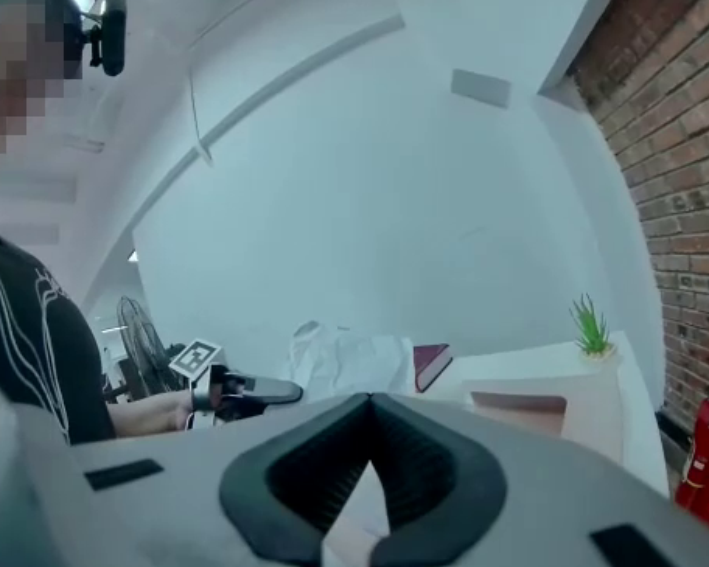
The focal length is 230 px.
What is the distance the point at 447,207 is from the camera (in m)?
0.77

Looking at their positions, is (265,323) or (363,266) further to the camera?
(265,323)

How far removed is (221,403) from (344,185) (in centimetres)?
82.8

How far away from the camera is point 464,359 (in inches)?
21.65

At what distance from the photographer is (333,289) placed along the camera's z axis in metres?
0.95

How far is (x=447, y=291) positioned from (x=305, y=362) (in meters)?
0.62

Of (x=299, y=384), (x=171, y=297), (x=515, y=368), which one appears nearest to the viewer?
(x=299, y=384)

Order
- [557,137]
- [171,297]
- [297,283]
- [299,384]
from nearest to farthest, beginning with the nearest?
[299,384], [557,137], [297,283], [171,297]

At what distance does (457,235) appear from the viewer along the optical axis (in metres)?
0.77

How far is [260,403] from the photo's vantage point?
0.30 metres

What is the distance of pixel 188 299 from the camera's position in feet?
4.12

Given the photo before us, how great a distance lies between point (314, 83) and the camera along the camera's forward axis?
2.887 feet

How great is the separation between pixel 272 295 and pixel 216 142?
922 millimetres

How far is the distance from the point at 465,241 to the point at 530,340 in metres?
0.45

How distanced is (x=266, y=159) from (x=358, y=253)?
0.64m

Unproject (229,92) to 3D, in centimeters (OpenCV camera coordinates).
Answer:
(-70.9, -102.7, 98.7)

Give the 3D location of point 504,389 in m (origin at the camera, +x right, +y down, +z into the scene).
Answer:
(0.218, 0.160, 0.293)

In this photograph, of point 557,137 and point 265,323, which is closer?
point 557,137

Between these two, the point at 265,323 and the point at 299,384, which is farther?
the point at 265,323

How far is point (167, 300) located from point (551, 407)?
1853mm

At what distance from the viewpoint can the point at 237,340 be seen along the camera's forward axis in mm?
1152

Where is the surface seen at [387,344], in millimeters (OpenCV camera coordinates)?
(54, 99, 375)

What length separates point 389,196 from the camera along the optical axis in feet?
2.74
